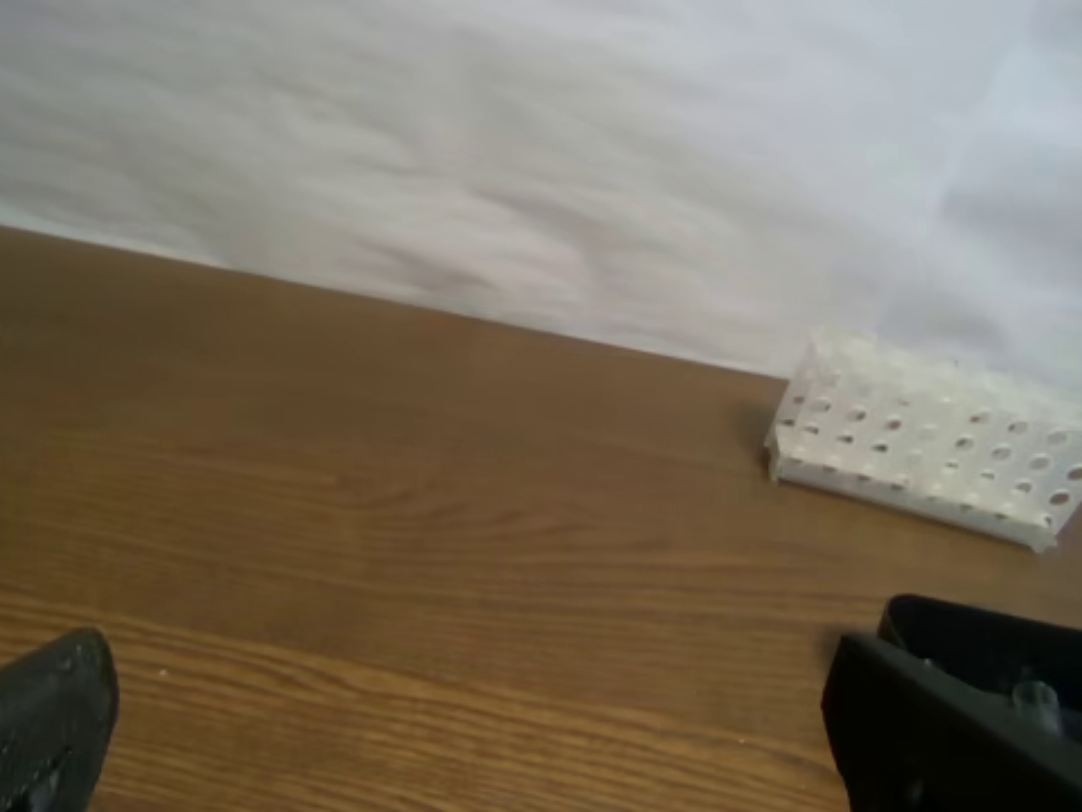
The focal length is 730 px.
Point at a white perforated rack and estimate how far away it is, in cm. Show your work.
Pixel: (943, 440)
Edges: (924, 513), (964, 369)
Apparent size = √((964 - 924)² + (513 - 369)²) = 149 px
Physical size ≈ 9.5 cm
Distance from the camera = focal length × physical size / apparent size = 730 × 9.5 / 149 = 46.5 cm
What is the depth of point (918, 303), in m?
0.597
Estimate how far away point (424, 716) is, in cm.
29.2
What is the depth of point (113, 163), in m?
0.607
